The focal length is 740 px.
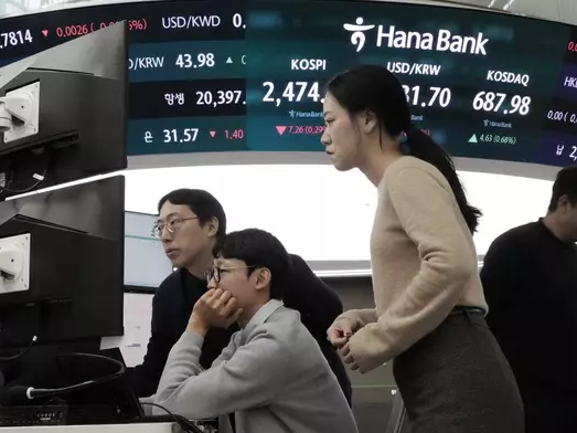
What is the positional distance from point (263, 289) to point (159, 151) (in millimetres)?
1627

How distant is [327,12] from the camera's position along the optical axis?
320 cm

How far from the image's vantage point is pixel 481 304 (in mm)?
1188

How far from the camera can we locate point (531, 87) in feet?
11.1

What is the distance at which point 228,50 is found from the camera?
317 cm

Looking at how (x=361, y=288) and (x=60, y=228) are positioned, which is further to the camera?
(x=361, y=288)

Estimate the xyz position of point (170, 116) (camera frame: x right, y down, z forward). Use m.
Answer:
(-0.51, -0.43, 3.15)

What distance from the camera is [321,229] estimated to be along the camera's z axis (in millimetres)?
4571

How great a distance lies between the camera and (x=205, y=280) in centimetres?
206

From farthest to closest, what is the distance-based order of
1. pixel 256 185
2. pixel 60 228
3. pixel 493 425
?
pixel 256 185 > pixel 60 228 > pixel 493 425

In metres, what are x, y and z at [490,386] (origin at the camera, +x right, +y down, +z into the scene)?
(0.30, 0.25, 1.10)

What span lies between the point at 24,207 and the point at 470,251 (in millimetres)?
813

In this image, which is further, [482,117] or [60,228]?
[482,117]

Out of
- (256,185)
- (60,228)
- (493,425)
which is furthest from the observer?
(256,185)

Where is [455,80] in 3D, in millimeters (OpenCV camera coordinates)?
(741, -606, 3294)

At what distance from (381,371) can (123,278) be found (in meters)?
3.00

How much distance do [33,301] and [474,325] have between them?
753 millimetres

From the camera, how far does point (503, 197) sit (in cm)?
422

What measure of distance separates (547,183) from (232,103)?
5.59 ft

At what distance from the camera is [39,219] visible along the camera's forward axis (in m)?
1.33

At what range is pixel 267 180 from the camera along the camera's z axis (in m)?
3.83

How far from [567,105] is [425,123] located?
0.72 m

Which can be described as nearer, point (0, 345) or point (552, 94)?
point (0, 345)
